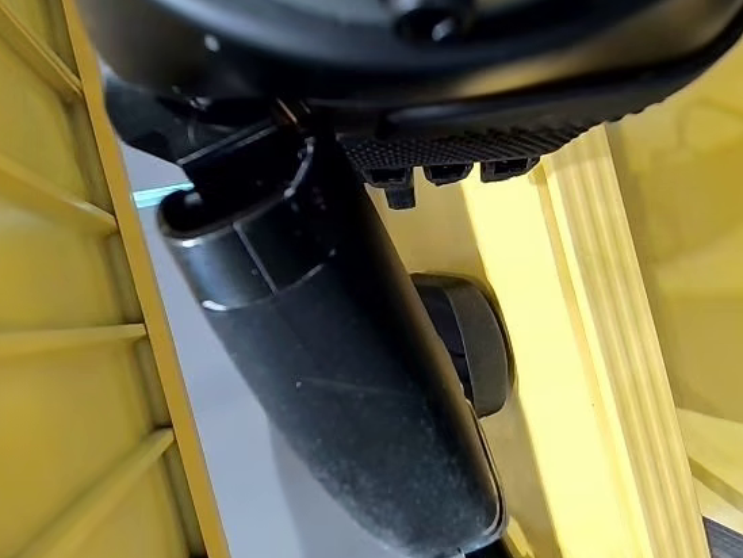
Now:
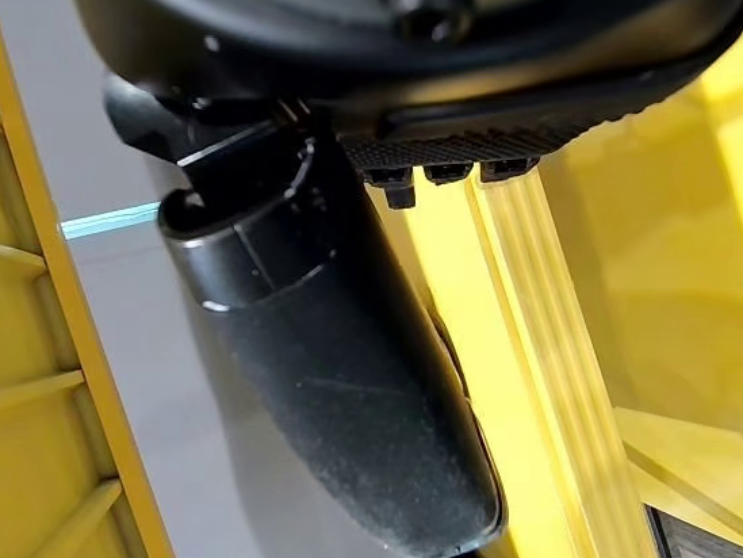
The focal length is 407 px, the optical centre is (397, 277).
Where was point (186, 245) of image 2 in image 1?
on the gripper
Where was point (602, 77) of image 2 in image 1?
on the gripper
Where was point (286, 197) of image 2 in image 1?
on the gripper
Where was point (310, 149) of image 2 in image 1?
on the gripper
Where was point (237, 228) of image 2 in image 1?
on the gripper
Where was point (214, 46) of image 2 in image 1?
on the gripper
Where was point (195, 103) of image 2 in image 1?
on the gripper
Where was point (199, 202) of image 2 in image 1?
on the gripper
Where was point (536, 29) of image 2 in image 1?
on the gripper
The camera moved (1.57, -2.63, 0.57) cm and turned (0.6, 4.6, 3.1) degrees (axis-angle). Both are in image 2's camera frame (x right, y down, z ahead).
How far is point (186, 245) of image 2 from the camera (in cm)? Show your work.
In image 1: it moves with the camera, so can't triangulate
Depth ≈ 5.3 cm
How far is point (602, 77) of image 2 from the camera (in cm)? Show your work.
In image 1: it moves with the camera, so can't triangulate
Depth ≈ 5.0 cm
